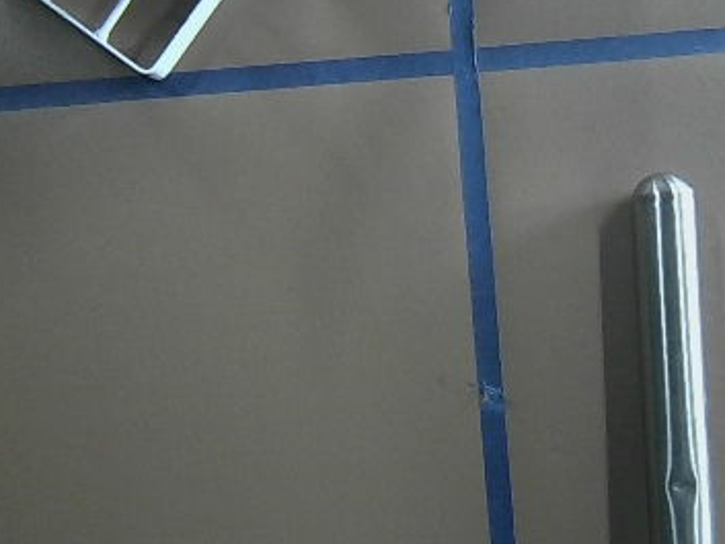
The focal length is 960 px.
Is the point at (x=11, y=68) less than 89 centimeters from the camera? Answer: Yes.
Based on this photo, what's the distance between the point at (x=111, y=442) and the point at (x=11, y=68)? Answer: 15.5 centimeters.
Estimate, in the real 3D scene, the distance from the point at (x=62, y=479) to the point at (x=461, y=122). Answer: 21.3 centimeters.
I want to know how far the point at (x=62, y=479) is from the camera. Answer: 39.4 centimeters.
